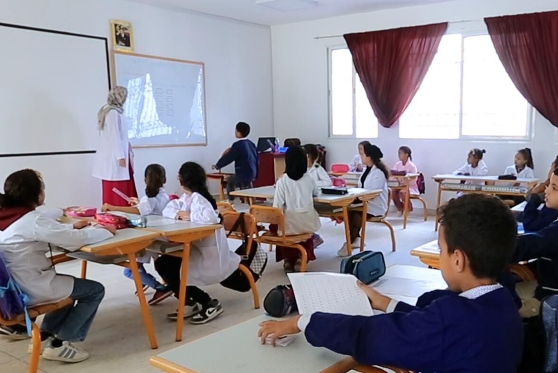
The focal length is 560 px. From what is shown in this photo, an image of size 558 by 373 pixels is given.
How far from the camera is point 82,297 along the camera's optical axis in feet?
9.98

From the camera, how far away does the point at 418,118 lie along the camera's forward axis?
8.58 metres

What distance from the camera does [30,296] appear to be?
2.80 meters

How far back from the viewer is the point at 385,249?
599cm

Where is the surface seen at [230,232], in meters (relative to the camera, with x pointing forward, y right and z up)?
(4.14, -0.36, -0.34)

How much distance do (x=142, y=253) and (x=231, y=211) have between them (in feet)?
2.50

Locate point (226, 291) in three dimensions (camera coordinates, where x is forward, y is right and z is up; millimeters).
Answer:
(4533, -432, -858)

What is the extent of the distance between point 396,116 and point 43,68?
4910mm

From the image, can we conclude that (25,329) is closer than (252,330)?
No

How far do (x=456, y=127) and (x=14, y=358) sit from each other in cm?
678

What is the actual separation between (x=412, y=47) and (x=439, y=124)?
1160mm

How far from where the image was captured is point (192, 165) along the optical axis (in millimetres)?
3879

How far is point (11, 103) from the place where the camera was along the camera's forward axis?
600 cm

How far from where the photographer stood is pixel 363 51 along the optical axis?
874 cm

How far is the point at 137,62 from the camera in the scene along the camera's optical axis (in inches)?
292

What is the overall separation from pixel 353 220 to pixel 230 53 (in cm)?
426

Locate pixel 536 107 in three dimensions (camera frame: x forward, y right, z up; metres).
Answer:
(7.45, 3.33, 1.01)

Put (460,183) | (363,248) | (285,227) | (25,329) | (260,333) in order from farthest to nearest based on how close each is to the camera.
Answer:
(460,183)
(363,248)
(285,227)
(25,329)
(260,333)

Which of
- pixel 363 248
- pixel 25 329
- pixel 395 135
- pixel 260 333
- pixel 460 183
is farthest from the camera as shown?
pixel 395 135

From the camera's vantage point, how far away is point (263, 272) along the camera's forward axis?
509 cm

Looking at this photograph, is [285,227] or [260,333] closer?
[260,333]

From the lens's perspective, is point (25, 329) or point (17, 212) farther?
point (25, 329)

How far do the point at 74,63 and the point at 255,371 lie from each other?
6.12 m
